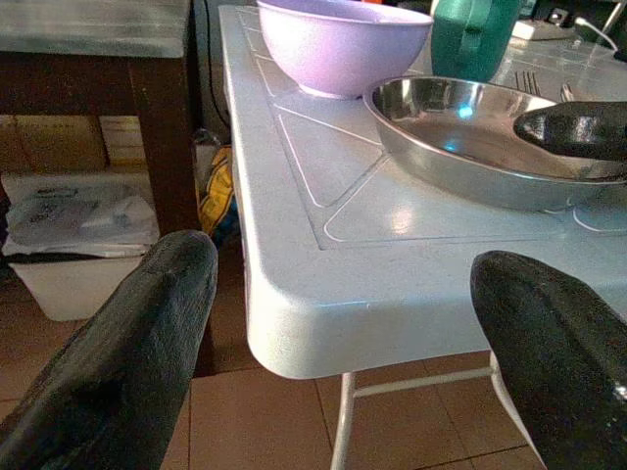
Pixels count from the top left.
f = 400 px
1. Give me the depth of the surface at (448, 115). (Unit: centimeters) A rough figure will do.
Approx. 29 centimetres
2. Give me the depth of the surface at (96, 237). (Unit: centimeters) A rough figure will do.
Approx. 87 centimetres
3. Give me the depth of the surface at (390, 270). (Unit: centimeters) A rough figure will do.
Approx. 16 centimetres
